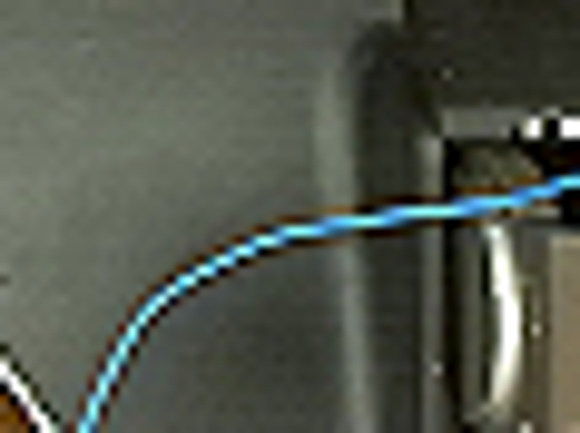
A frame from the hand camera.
| further back: pixel <240, 211> or pixel <486, 359> | pixel <240, 211> |
| pixel <221, 241> z-depth (inches) | 15.5 |
| Euclidean pixel <486, 359>–pixel <221, 241> (inches) | 5.0 |
| measured depth of pixel <339, 280> (inches) | 15.4 |
| pixel <14, 54> distance from lens (inches) | 15.5 |
| depth of pixel <319, 182> (inches) | 15.7 |
| pixel <476, 172> z distance from camera (inches) | 13.8 |
| pixel <319, 182> to pixel <240, 211> dist (inches) | 1.4 |
